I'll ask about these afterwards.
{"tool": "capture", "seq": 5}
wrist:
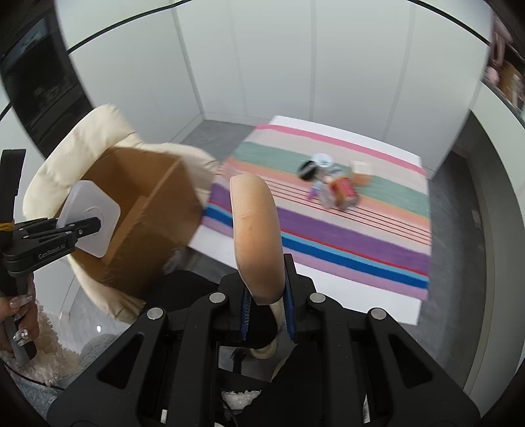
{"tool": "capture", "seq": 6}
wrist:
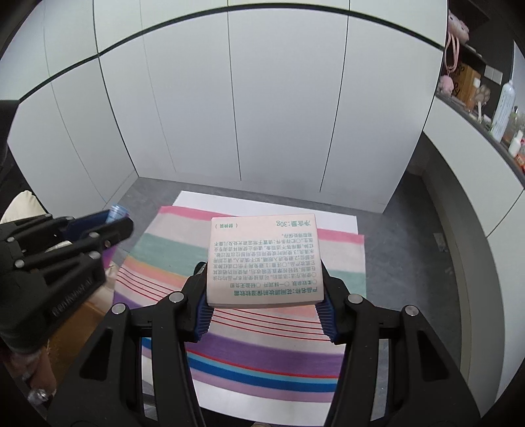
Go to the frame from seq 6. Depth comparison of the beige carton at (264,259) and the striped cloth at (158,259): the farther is the striped cloth.
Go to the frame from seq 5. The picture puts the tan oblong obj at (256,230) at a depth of 2.9 in.
